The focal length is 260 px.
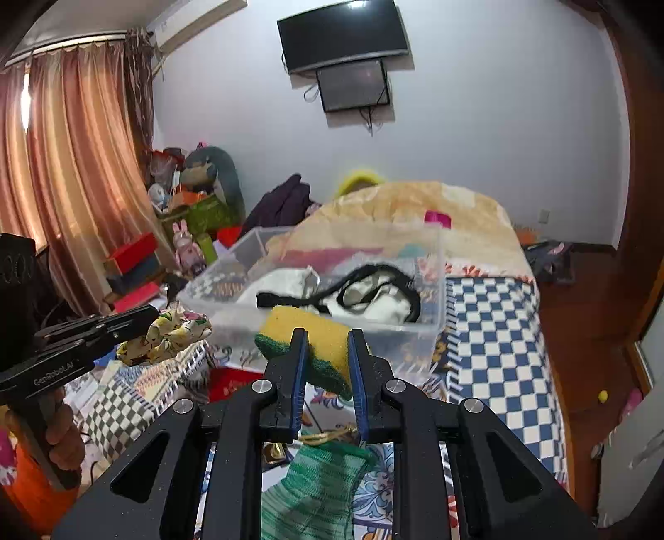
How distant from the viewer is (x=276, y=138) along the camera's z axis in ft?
5.021

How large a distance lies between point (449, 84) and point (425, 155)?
1.603 feet

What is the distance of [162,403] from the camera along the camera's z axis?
220 mm

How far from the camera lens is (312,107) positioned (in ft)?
4.454

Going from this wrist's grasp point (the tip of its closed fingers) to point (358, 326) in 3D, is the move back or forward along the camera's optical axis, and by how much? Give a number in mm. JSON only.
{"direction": "forward", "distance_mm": 42}

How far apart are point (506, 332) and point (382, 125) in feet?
4.814

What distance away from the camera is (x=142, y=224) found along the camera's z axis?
150.9 centimetres

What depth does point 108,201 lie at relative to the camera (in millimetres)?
1282

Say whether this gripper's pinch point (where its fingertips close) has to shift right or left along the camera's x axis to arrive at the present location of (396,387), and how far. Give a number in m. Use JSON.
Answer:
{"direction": "right", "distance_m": 0.023}

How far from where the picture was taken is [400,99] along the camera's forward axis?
118.5 cm

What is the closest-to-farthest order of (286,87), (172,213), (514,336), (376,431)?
(376,431)
(514,336)
(286,87)
(172,213)

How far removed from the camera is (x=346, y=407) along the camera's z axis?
0.192 m

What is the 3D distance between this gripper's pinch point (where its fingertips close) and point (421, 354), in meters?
0.082

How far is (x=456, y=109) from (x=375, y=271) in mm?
1456

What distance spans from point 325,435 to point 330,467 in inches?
0.91

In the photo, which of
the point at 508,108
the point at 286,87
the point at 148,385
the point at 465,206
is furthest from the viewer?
the point at 286,87

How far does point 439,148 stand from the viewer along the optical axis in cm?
127.9

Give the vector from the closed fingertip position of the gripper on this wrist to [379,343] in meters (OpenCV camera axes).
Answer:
(0.038, 0.012, 0.047)

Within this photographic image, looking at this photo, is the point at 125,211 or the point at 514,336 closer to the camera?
the point at 514,336

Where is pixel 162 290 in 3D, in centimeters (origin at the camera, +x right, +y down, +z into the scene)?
(-64.9, 5.7, 88.4)

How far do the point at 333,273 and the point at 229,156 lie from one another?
1.697m

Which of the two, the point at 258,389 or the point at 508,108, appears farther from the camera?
the point at 508,108

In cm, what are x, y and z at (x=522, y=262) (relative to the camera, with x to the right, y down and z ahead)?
(50.5, -3.3, 51.1)

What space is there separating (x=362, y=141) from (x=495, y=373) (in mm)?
1525

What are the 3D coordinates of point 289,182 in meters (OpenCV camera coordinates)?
(-0.156, -0.409, 1.076)

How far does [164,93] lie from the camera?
1465 millimetres

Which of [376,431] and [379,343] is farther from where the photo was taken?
[379,343]
